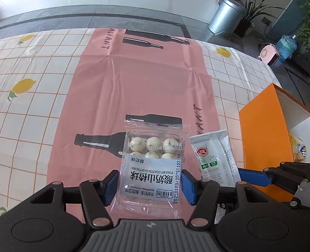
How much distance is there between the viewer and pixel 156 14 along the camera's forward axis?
50.99 inches

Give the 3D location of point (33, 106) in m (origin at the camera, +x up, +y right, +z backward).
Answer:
(0.039, -0.219, -0.242)

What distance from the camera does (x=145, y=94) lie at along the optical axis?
1.017 feet

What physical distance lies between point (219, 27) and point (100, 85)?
155.0 centimetres

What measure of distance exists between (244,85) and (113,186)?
44.1 centimetres

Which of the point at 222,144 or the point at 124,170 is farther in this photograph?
the point at 222,144

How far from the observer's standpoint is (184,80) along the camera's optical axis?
35.3cm

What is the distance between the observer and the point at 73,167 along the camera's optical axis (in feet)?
0.720

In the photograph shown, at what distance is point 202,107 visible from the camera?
0.332m

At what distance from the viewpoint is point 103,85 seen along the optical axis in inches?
11.65

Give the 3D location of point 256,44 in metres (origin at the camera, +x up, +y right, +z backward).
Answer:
(1.060, 1.306, -1.678)

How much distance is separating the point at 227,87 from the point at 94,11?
1348mm

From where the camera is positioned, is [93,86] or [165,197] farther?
[93,86]

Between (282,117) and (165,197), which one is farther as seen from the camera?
(282,117)

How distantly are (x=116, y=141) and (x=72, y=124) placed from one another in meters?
0.080

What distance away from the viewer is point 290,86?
1503 millimetres

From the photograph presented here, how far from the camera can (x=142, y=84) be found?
12.52 inches
